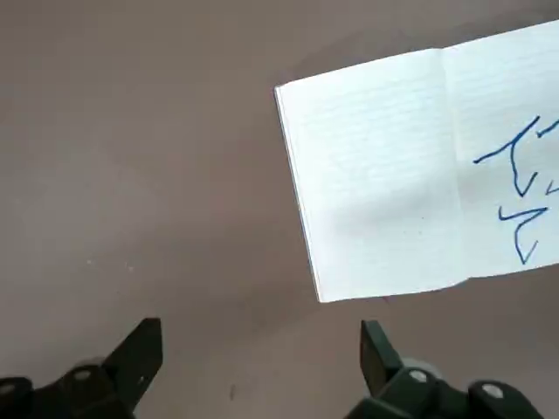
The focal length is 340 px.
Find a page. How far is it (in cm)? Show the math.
Pixel: (368, 127)
Edge pixels: (356, 65), (403, 292)
Apparent span = sqrt((403 - 356)^2 + (292 - 65)^2) = 232 px
Physical span ≈ 21.4 cm
Distance = focal length * physical span / apparent span = 340 * 21.4 / 232 = 31.4 cm
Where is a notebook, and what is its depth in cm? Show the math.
Pixel: (424, 152)
Edge pixels: (414, 52), (464, 279)
Apparent span = sqrt((464 - 414)^2 + (279 - 52)^2) = 232 px
Physical span ≈ 21.2 cm
Distance = focal length * physical span / apparent span = 340 * 21.2 / 232 = 31.1 cm
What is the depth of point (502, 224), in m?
0.31
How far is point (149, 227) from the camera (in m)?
0.34
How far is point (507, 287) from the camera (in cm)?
32.4
